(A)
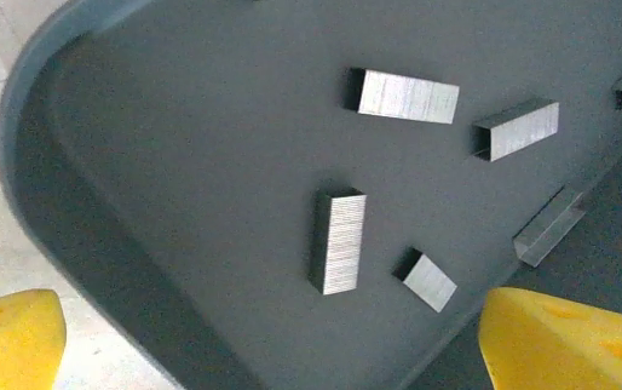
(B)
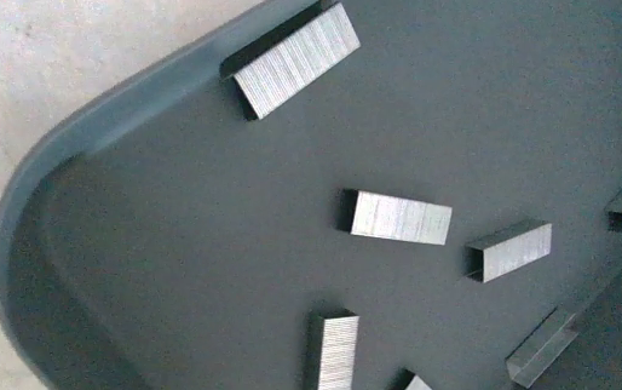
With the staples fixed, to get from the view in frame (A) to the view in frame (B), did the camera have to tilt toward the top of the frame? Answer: yes
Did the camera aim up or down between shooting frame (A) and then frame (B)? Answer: up
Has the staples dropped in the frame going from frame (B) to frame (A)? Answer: no
